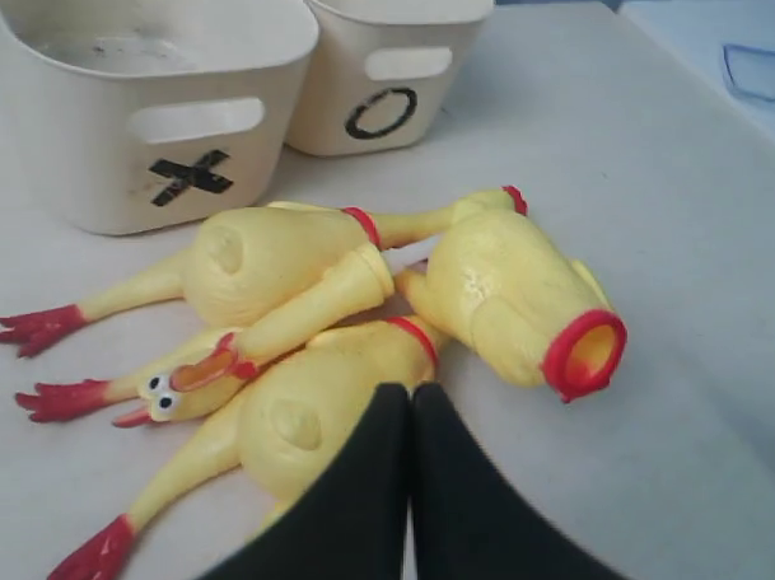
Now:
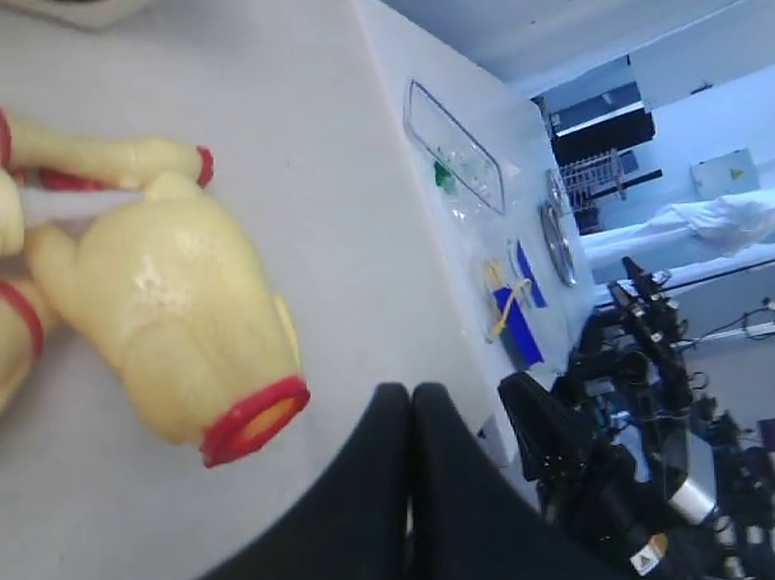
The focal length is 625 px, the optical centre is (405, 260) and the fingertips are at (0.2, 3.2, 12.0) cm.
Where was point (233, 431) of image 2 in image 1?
[562, 363]
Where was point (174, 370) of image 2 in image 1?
[504, 331]
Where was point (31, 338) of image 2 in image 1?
[424, 348]
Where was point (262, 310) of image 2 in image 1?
[554, 267]
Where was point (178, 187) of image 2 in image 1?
[469, 208]
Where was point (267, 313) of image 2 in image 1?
[560, 269]
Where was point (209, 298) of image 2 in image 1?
[510, 272]
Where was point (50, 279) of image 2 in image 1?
[419, 305]
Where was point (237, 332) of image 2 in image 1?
[537, 288]
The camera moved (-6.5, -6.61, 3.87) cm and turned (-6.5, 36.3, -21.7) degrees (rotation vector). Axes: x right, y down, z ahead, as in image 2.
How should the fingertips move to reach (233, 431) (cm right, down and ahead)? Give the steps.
Match in image 1: (562, 363)
Lens distortion: small
Corrected for the turn = (562, 363) rotated by (6.5, -36.3, 21.7) degrees = (121, 268)
Shift in y = 268 - 431 = -163 px
Pixels from centre = 268 - 260 = 8 px
Depth = (focal length * move down - pixels from centre * move ahead) / shift = (625 * (-6.61) - 8 * 3.87) / (-163) = (-4131.25 - 30.96) / (-163) = -4162.21 / (-163) = 25.5 cm
Right of the camera = (x - centre x) * depth / focal length = (233 - 405) * 25.5 / 625 = -7.0 cm
Down from the camera = (y - centre y) * depth / focal length = (431 - 260) * 25.5 / 625 = 7.0 cm
Offset = (right, down, depth) - fingertips = (-7.0, 7.0, 25.5) - (0.2, 3.2, 12.0) = (-7.2, 3.8, 13.5) cm
Is that point where the fingertips would close? no
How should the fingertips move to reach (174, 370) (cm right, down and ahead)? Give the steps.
Match in image 1: (504, 331)
Lens distortion: small
Corrected for the turn = (504, 331) rotated by (6.5, -36.3, 21.7) degrees = (69, 216)
Shift in y = 216 - 370 = -154 px
Pixels from centre = 216 - 260 = -44 px
Depth = (focal length * move down - pixels from centre * move ahead) / shift = (625 * (-6.61) - (-44) * 3.87) / (-154) = (-4131.25 - (-170.28)) / (-154) = -3960.97 / (-154) = 25.7 cm
Right of the camera = (x - centre x) * depth / focal length = (174 - 405) * 25.7 / 625 = -9.5 cm
Down from the camera = (y - centre y) * depth / focal length = (370 - 260) * 25.7 / 625 = 4.5 cm
Offset = (right, down, depth) - fingertips = (-9.5, 4.5, 25.7) - (0.2, 3.2, 12.0) = (-9.7, 1.3, 13.7) cm
Is that point where the fingertips would close? no
